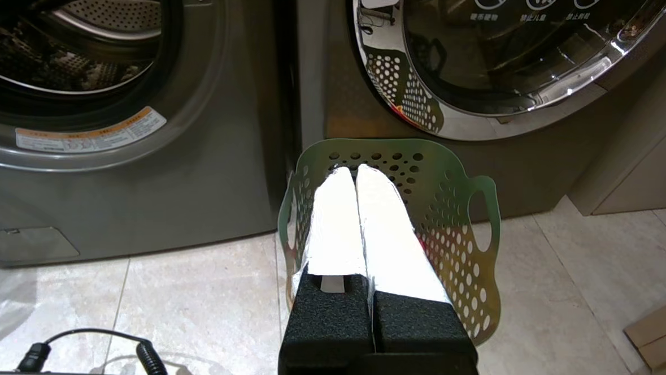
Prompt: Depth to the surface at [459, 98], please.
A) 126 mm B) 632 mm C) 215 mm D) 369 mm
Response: B

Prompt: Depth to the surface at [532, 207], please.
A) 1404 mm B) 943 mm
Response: B

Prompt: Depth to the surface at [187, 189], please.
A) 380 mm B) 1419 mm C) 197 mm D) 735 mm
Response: D

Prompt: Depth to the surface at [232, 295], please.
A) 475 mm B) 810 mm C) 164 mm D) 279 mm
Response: B

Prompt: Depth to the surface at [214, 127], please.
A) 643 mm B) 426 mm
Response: A

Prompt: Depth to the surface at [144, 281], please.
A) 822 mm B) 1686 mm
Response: A

